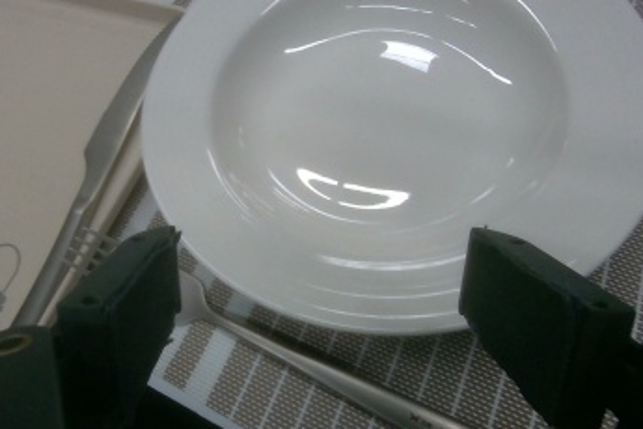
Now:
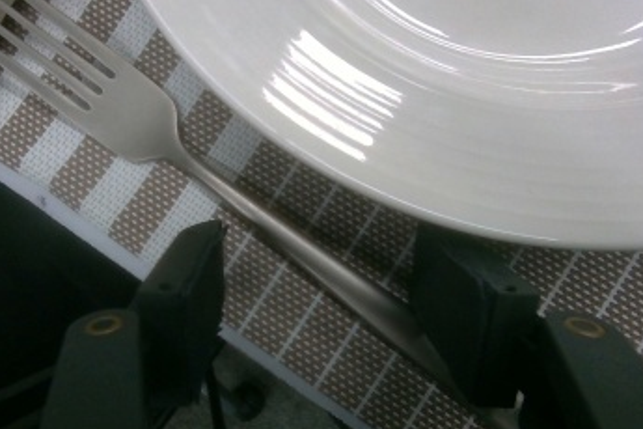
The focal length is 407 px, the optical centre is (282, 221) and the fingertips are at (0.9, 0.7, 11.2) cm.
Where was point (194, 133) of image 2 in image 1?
[214, 299]
